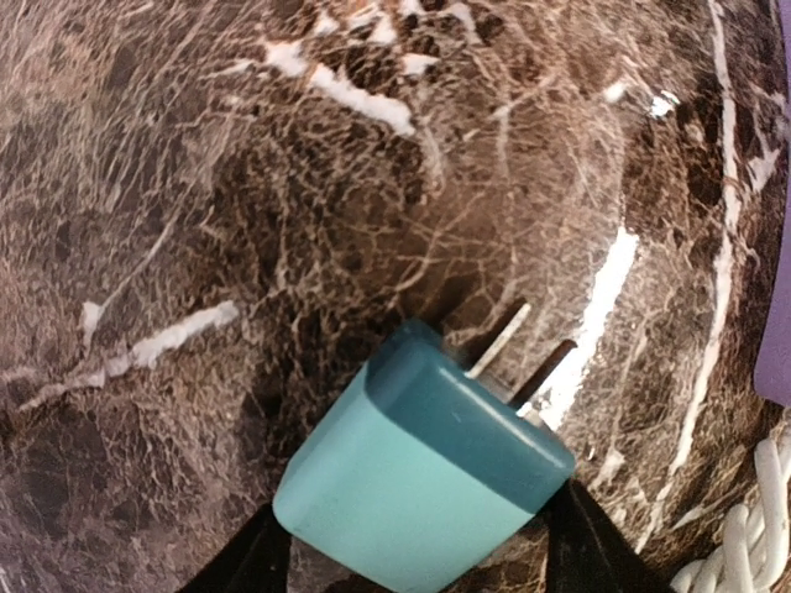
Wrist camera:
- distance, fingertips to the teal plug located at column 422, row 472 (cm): 3.7
